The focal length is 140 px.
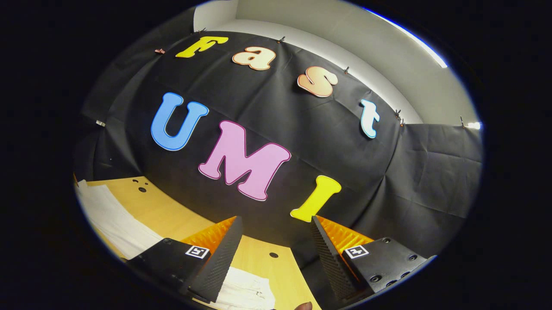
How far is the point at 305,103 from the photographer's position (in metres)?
0.649

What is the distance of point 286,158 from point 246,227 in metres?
0.483

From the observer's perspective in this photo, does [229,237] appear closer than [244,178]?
Yes

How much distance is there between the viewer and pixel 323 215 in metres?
0.691

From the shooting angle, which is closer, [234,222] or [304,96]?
[234,222]

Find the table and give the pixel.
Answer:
[168, 215]

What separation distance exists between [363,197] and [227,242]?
90.0 centimetres

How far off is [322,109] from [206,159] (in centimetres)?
65.0

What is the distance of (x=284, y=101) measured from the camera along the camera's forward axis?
2.071ft

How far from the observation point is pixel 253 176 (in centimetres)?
62.5

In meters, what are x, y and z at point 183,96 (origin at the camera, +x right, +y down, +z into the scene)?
(-0.484, -0.368, 0.530)

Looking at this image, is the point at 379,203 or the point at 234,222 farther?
the point at 379,203

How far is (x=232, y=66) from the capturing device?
0.567 meters

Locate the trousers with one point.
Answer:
[246,292]

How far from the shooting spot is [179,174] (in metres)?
0.586

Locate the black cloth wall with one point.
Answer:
(302,129)

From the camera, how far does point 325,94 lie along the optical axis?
66.7cm

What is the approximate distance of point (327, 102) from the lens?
26.49 inches

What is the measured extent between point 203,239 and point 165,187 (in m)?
0.788

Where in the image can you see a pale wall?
(353, 30)

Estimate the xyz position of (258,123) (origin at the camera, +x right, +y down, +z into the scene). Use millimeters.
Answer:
(-83, -183, 615)
